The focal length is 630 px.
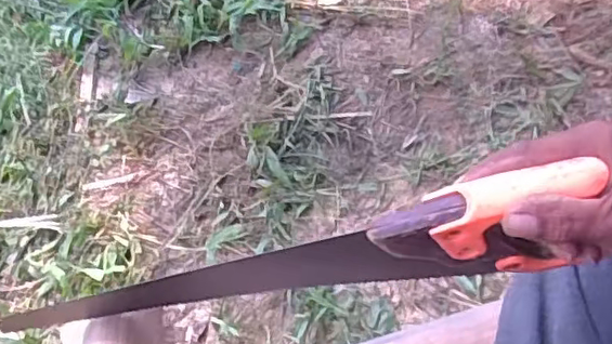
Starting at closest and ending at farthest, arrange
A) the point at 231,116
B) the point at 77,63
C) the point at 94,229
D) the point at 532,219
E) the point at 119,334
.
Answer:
the point at 532,219, the point at 119,334, the point at 94,229, the point at 231,116, the point at 77,63

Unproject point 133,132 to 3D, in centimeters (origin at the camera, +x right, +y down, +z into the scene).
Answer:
(-23.1, -5.3, 84.2)

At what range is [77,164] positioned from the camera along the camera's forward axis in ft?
2.68

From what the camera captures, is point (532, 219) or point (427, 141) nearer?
point (532, 219)

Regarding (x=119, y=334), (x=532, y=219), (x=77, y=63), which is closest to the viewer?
(x=532, y=219)

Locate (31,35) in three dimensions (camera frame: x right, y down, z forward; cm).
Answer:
(-41.4, -20.7, 94.5)

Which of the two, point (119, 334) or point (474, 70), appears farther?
point (474, 70)

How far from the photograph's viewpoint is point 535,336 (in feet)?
1.68

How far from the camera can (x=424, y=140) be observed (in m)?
0.81

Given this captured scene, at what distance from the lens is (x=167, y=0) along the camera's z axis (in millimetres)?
974

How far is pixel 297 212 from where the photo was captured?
29.83 inches

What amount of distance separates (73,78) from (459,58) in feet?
1.81

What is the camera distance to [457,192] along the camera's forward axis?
39.1cm

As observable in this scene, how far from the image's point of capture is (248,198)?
76.7cm

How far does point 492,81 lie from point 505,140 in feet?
0.36

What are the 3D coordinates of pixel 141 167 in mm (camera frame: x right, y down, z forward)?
(-215, -6, 818)

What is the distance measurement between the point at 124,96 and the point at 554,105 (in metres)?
0.58

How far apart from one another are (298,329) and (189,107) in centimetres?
35.8

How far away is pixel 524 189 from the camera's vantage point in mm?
374

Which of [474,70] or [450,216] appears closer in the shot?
[450,216]

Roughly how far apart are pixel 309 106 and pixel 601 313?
1.515 feet

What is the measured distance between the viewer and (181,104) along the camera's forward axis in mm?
874

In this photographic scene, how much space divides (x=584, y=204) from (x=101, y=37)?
779mm
